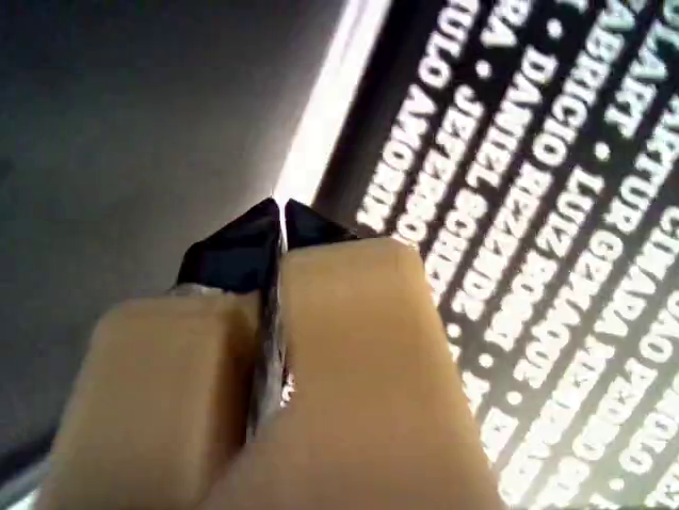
> Estimate how far from the lens the point at <491, 325> is.
58 cm
> How far away from the viewer does the point at <589, 439> sit?
56 cm
> What's the distance between the point at <441, 169> and the point at <491, 325>?
17 cm
> How far away from the viewer does the point at <633, 474> sit?
55 cm
